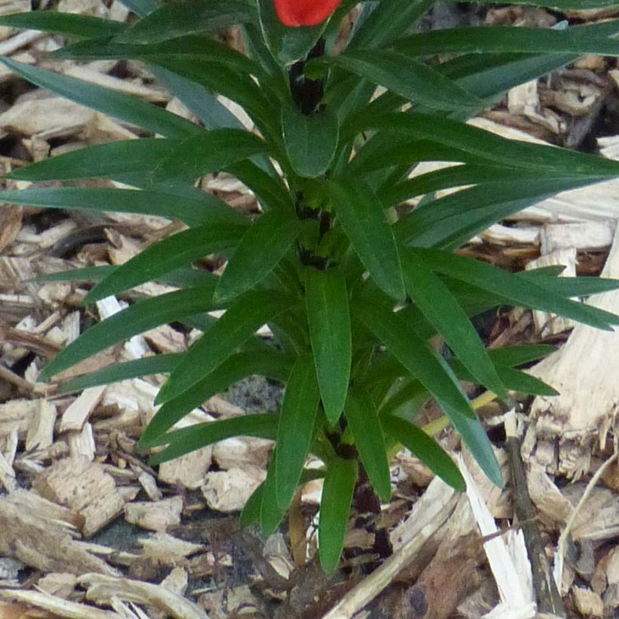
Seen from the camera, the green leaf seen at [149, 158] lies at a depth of 423 millimetres.
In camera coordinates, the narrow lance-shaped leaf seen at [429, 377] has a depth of 430 millimetres.
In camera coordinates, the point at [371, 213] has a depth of 411 millimetres.
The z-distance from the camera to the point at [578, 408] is 639 millimetres.
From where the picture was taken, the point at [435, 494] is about 609 millimetres away.
